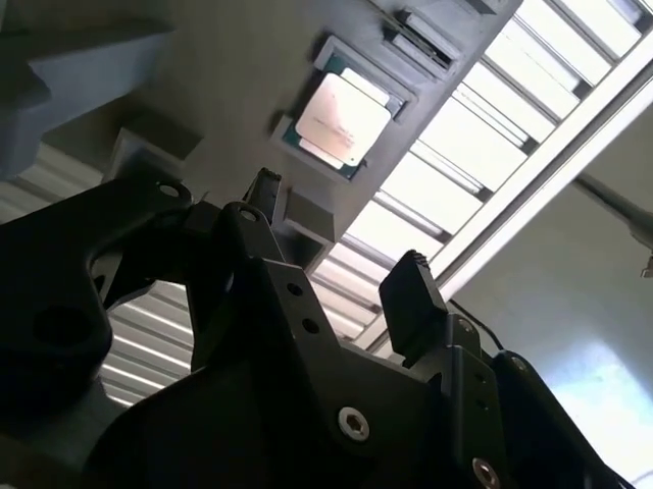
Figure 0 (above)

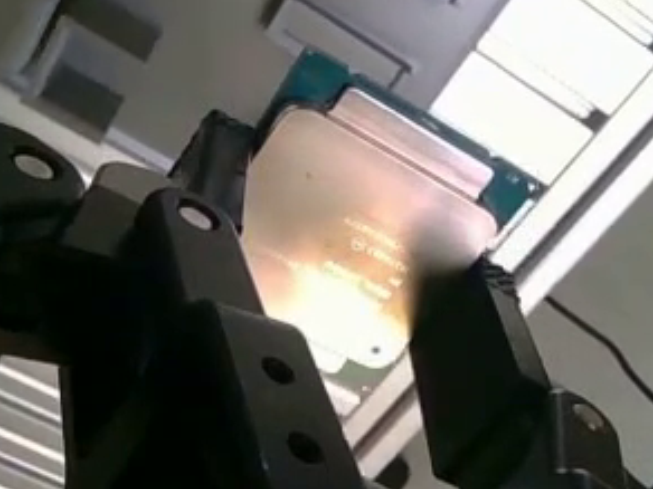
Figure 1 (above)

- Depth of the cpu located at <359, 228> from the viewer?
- 14.3 cm
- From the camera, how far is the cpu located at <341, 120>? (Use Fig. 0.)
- 21.9 cm
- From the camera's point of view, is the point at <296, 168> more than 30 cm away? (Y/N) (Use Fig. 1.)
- N
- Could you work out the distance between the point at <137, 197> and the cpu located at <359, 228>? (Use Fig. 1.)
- 4.0 cm
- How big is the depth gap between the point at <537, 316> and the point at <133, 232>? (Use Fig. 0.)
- 135.5 cm
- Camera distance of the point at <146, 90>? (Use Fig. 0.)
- 22.2 cm
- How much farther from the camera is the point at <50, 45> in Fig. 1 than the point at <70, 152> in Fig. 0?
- 6.1 cm
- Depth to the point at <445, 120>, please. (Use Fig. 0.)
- 24.2 cm
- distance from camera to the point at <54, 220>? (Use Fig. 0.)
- 7.6 cm
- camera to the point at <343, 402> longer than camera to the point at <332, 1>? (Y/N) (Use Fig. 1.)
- Y
